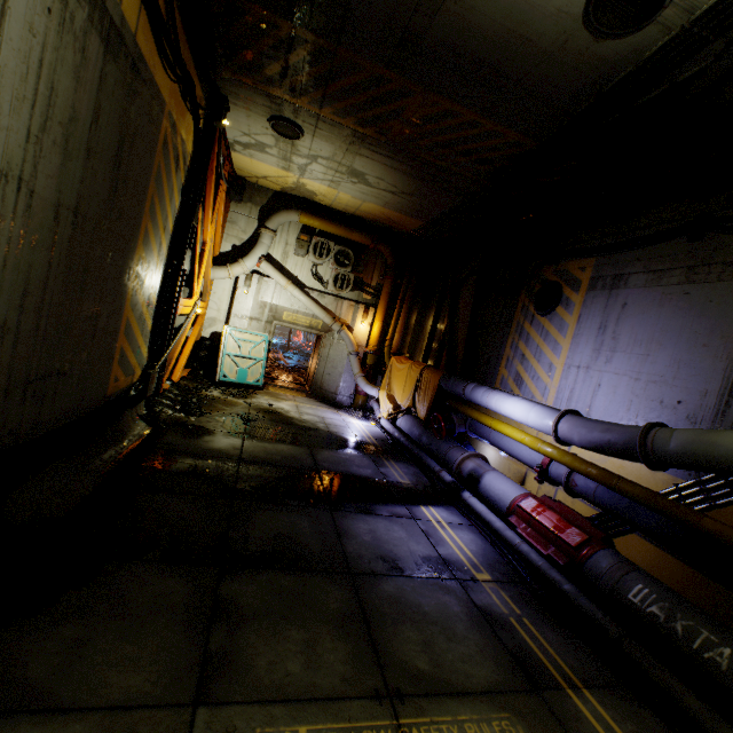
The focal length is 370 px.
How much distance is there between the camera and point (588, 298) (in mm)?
7574

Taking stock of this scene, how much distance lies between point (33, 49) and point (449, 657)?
6.16 metres

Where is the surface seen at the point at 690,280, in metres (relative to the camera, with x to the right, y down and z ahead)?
(5.11, -1.37, 5.79)

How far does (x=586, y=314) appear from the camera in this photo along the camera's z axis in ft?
24.6

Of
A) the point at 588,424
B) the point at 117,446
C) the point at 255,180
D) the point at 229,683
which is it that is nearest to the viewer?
the point at 229,683

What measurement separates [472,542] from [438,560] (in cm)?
108

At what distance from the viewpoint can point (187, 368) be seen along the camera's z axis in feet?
41.7

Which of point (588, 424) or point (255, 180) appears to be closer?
point (588, 424)

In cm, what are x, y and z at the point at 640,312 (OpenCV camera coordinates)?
(482, -96, 644)

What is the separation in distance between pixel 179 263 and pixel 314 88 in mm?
4563

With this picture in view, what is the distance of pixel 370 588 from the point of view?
4.27 m

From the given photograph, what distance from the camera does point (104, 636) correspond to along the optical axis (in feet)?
9.54

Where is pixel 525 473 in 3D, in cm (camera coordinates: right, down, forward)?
(352, 238, 814)

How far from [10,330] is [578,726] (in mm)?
5982

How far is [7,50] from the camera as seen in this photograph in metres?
2.48

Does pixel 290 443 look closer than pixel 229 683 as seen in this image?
No

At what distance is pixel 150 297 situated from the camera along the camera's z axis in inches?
260

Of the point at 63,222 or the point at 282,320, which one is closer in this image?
the point at 63,222

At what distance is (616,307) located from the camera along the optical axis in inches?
272

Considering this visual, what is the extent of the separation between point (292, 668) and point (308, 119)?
946 cm

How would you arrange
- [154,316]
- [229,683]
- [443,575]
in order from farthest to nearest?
[154,316] > [443,575] > [229,683]

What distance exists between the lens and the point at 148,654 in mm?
2852

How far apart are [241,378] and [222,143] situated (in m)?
7.08
